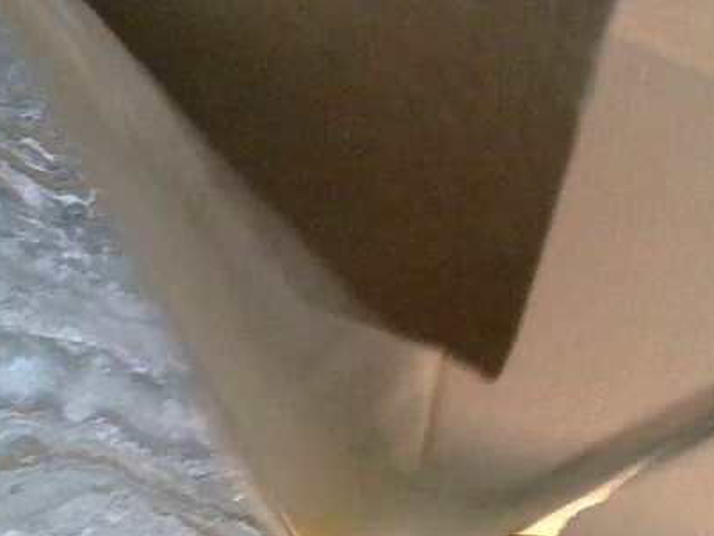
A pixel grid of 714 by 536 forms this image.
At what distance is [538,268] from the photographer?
0.21 m

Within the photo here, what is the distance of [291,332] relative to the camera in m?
0.18

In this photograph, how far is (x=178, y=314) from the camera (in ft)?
0.59

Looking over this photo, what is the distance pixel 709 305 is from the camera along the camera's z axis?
0.706ft

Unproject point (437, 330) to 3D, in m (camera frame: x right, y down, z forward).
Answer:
(0.022, 0.017, 0.191)

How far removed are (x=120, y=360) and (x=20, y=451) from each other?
0.03m

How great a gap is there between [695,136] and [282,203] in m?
0.15

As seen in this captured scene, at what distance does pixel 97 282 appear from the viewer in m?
0.18

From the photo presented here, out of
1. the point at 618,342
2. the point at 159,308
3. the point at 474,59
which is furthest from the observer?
the point at 474,59

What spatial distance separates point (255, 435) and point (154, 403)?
0.03 metres

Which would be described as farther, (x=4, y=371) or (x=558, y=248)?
(x=558, y=248)

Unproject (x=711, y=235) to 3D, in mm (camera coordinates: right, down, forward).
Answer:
(118, -11, 227)

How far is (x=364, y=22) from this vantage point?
233 millimetres

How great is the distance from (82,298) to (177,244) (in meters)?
0.03

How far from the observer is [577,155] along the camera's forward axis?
229 millimetres

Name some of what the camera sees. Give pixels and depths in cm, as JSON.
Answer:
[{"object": "box", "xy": [381, 474], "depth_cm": 17.0}]

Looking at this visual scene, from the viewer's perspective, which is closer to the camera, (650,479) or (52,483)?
(52,483)

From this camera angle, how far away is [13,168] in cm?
18.8
